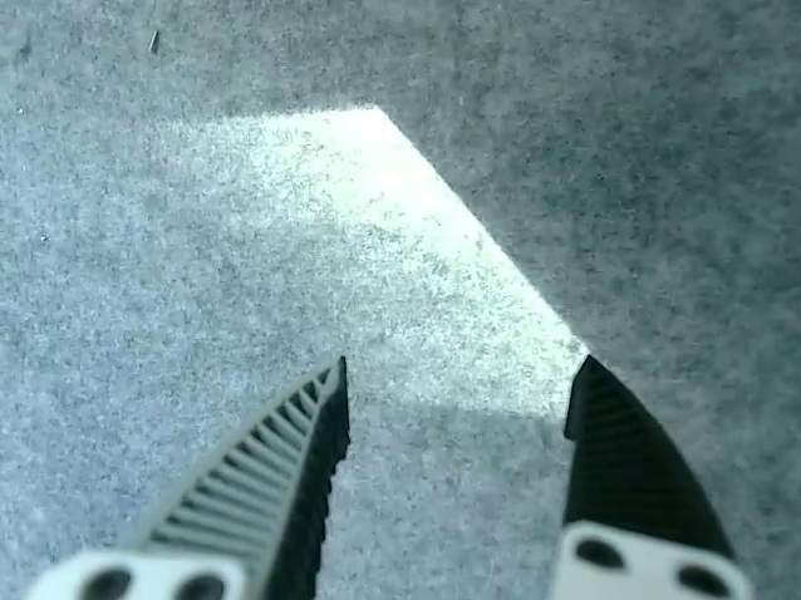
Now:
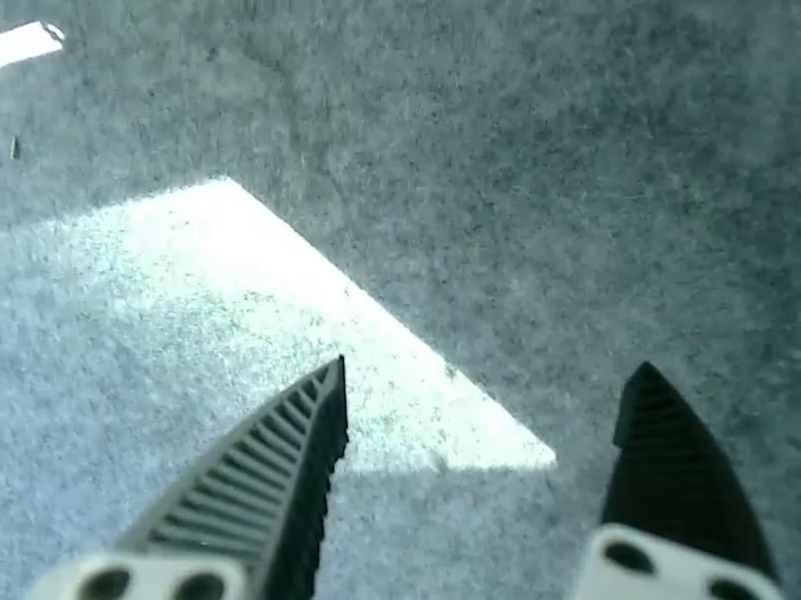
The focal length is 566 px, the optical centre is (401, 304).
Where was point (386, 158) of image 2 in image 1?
[550, 112]
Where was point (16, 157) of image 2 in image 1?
[154, 51]
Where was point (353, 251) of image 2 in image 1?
[495, 203]
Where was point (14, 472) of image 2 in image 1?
[91, 372]
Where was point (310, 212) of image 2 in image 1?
[456, 156]
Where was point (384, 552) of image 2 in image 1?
[465, 517]
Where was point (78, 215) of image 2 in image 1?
[207, 121]
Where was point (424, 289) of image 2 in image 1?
[563, 255]
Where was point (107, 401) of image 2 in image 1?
[202, 315]
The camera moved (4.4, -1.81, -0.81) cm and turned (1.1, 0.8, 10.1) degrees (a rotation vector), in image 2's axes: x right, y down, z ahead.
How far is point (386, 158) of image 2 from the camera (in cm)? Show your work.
Same point in image 1: (550, 112)
Lens distortion: small
Without the rotation = (550, 112) rotated by (-1.1, -0.8, -10.1) degrees = (506, 102)
Parallax in x = 506 - 386 = 120 px
Pixels from centre = 506 - 401 = 105 px
Depth = (focal length * move right - pixels from centre * move ahead) / parallax = (566 * 4.4 - 105 * (-0.81)) / 120 = (2490.4 - (-85.05)) / 120 = 2575.45 / 120 = 21.5 cm
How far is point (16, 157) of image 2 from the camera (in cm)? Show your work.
Same point in image 1: (154, 51)
Lens distortion: small
Without the rotation = (154, 51) rotated by (-1.1, -0.8, -10.1) degrees = (107, 110)
Parallax in x = 107 - 16 = 91 px
Pixels from centre = 107 - 401 = -294 px
Depth = (focal length * move right - pixels from centre * move ahead) / parallax = (566 * 4.4 - (-294) * (-0.81)) / 91 = (2490.4 - 238.14) / 91 = 2252.26 / 91 = 24.8 cm
